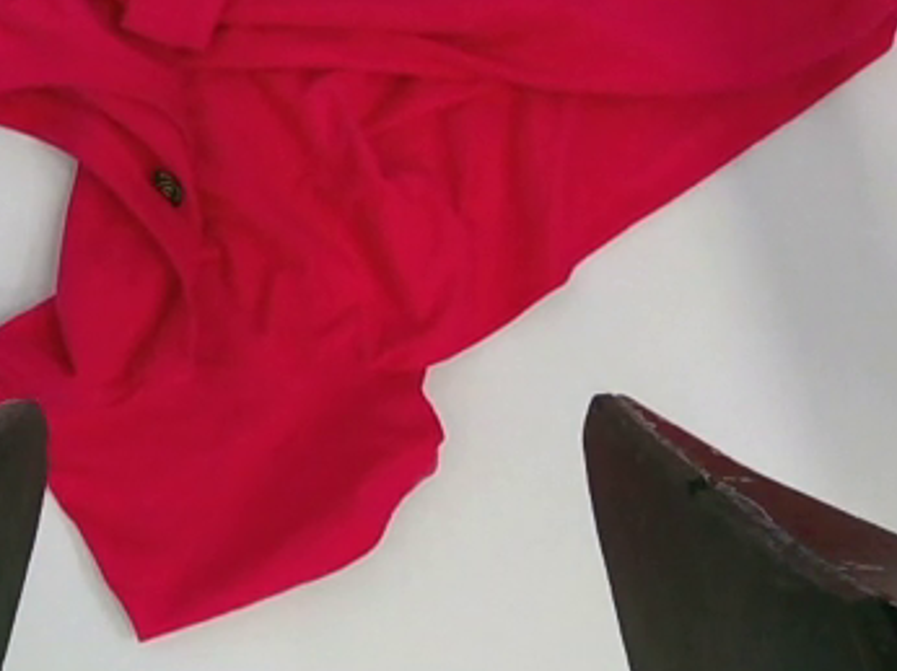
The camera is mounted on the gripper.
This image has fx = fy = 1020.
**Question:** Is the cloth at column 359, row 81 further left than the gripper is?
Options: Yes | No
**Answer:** No

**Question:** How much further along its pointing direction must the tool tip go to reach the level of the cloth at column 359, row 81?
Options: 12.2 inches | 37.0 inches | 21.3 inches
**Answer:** 12.2 inches

